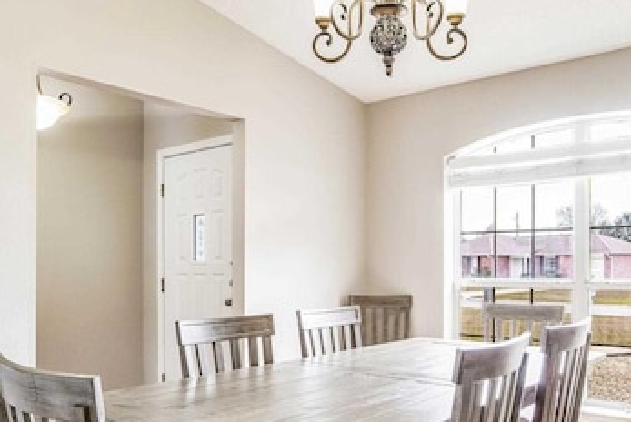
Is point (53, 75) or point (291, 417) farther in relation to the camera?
point (53, 75)

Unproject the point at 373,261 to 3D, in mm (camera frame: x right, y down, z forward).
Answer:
(475, 410, 4564)

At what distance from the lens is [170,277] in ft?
15.8

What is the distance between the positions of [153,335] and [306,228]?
1.77 m

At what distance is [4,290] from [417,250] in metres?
2.68

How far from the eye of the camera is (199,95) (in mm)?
3614

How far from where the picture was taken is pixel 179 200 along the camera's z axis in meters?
4.79

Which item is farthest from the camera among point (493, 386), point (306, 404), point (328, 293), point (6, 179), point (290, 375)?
point (328, 293)

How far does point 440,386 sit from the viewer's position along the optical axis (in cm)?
199

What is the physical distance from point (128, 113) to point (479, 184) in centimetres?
298

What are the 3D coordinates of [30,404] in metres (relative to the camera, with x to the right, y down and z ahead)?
(-0.59, 0.41, 1.20)

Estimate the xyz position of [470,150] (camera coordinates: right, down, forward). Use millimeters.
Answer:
(1119, -426, 4137)

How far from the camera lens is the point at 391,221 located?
4476 mm

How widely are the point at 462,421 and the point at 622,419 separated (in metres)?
2.45

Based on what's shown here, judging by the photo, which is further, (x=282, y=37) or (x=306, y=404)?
(x=282, y=37)

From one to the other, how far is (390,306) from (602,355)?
1.60 m

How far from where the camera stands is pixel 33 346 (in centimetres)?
285

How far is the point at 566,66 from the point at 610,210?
94cm

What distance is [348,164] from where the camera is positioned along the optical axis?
4.56m

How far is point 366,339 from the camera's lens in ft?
14.3

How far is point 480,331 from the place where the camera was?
4.02 metres

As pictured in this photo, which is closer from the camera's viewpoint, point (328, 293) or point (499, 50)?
point (499, 50)

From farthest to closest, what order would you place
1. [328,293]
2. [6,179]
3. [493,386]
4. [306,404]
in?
[328,293] → [6,179] → [306,404] → [493,386]
